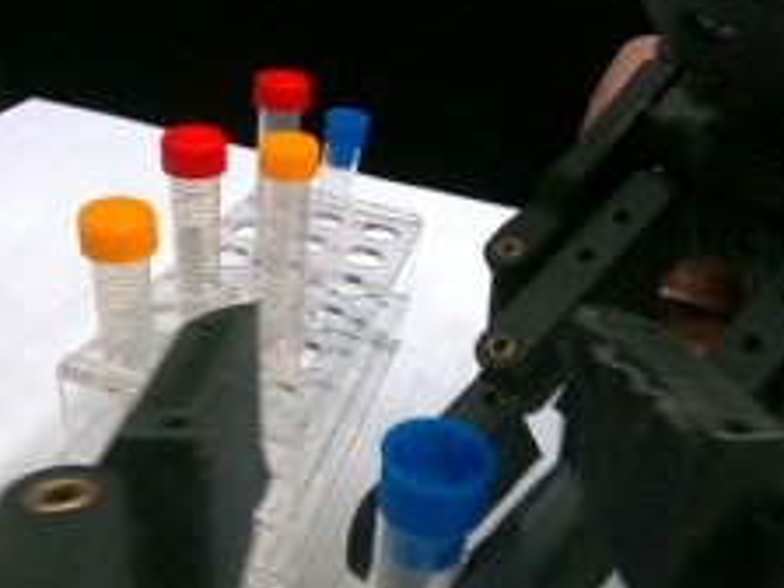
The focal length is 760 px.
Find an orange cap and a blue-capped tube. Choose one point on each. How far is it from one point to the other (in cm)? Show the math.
Orange cap: pixel (117, 218), depth ≈ 20.6 cm
Blue-capped tube: pixel (435, 449), depth ≈ 11.3 cm
Difference in the image plane ≈ 9.0 cm
Depth difference = 20.6 - 11.3 = 9.3 cm
Straight-line distance = √(difference in the image plane² + depth difference²) = √(9.0² + 9.3²) = 12.9 cm
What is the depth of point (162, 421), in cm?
7.5
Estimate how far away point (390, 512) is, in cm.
10.7
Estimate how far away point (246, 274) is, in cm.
28.7
